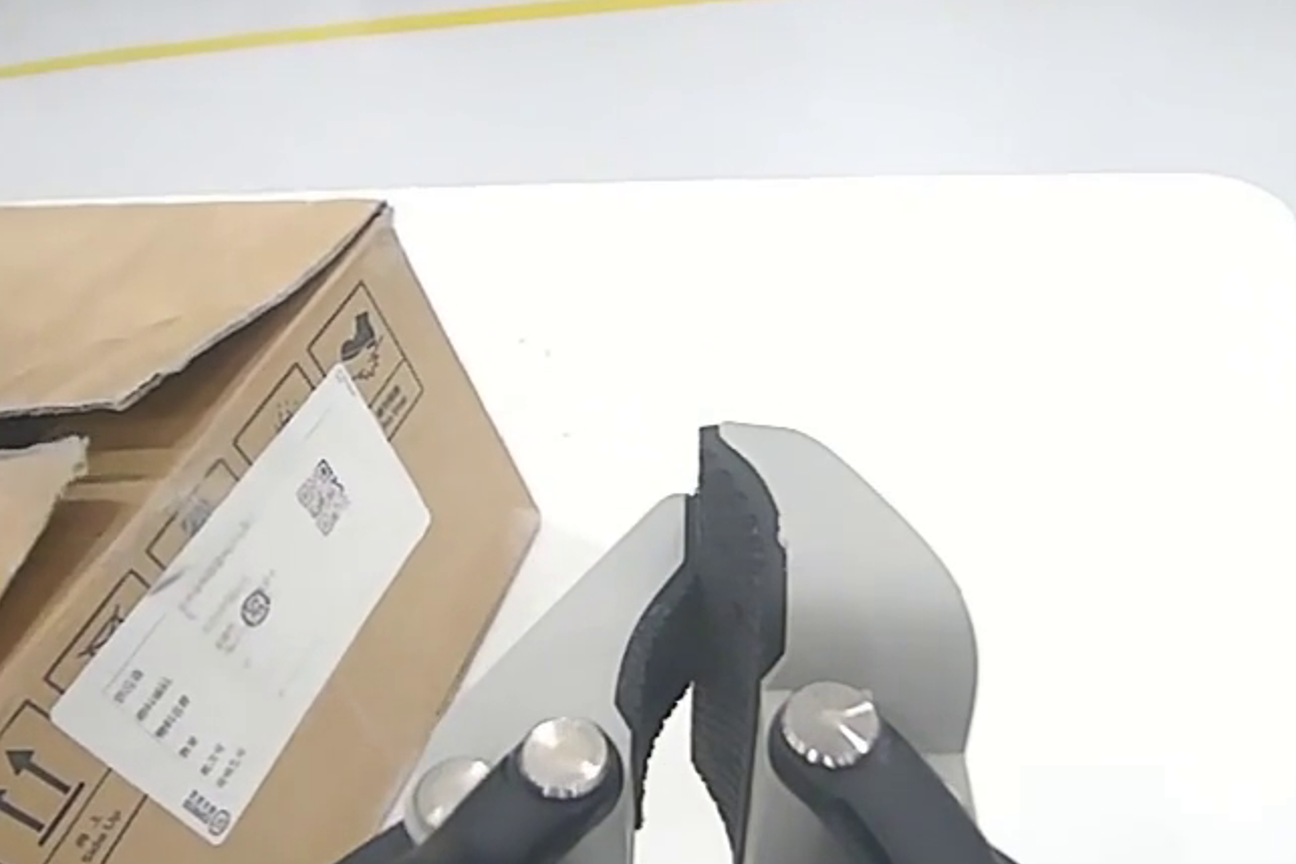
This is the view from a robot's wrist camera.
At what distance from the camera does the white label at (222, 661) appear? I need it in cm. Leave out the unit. 27.0
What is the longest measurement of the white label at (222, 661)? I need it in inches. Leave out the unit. 4.8
